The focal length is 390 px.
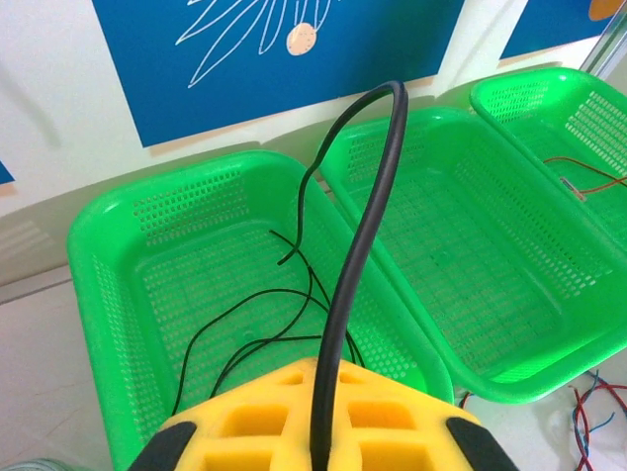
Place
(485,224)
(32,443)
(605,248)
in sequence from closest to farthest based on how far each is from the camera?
(32,443), (605,248), (485,224)

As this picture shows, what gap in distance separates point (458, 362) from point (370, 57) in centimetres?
36.4

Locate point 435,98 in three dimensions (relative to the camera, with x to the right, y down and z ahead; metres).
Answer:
(0.190, -0.213, 0.603)

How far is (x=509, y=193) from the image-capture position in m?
0.529

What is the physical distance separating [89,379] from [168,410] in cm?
9.7

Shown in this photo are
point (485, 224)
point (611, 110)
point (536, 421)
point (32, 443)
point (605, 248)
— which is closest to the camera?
point (32, 443)

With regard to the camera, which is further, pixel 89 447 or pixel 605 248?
pixel 605 248

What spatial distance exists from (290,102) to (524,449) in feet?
1.509

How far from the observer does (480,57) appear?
57.7 centimetres

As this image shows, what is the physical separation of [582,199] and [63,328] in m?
0.741

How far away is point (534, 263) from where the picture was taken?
51.2 cm

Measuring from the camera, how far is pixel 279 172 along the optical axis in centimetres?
47.6

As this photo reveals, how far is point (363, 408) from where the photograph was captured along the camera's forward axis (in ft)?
0.237

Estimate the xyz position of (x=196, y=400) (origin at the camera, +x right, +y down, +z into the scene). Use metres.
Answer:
(-0.119, 0.167, 0.392)

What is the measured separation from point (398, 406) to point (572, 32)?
0.793 m

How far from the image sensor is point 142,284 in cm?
46.1

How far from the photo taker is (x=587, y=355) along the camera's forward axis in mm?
358

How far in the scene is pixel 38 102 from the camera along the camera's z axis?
0.338 m

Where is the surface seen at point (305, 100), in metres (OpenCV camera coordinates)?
(-0.011, -0.168, 0.483)

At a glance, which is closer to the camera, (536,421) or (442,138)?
(536,421)

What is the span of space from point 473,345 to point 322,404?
0.444 meters

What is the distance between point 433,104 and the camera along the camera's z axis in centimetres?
61.2

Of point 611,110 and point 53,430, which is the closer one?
point 53,430
